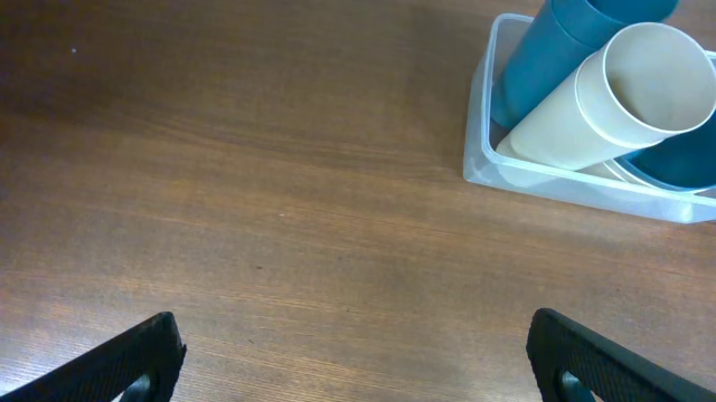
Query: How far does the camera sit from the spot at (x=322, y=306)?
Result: 40.0 cm from the camera.
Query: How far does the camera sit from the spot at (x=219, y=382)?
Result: 37.2 cm from the camera.
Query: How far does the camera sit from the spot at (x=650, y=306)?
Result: 42.1 cm from the camera.
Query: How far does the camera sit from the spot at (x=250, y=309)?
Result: 39.4 cm from the camera.
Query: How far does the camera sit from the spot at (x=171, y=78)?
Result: 47.1 cm from the camera.
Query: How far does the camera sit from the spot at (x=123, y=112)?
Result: 45.3 cm from the camera.
